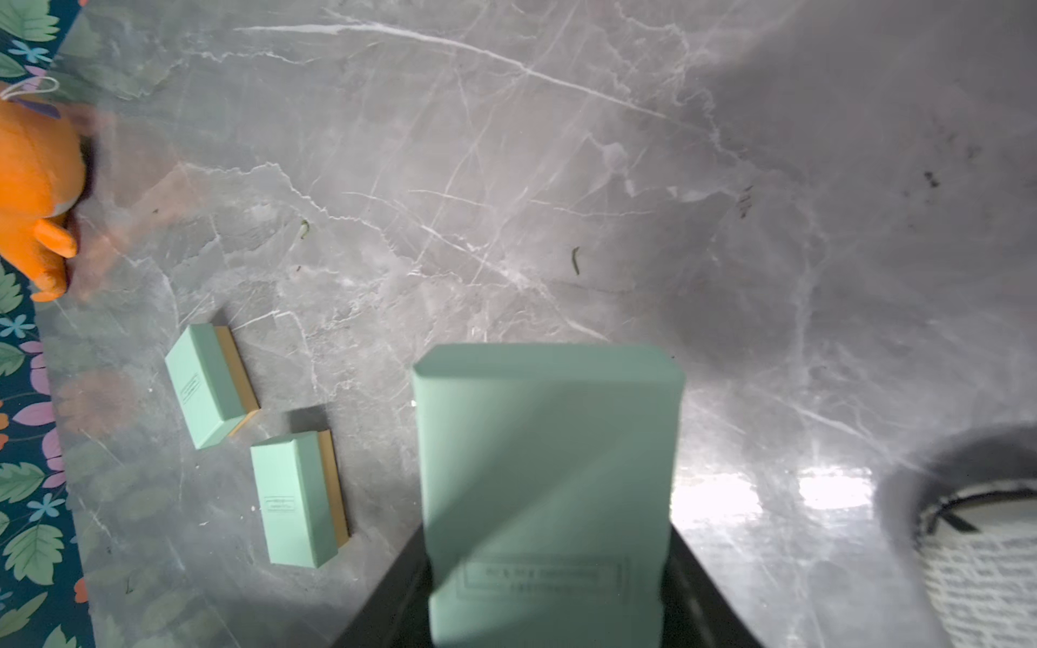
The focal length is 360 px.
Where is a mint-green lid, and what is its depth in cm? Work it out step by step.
Position in the image: (550, 487)
Edges: (422, 495), (670, 495)
Size in the image = 670 - 422 = 248 px
Physical size ≈ 4.9 cm
Depth = focal length × physical size / size in the image = 360 × 4.9 / 248 = 7.1 cm
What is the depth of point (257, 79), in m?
0.280
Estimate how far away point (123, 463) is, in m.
0.426
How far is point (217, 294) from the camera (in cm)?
32.1
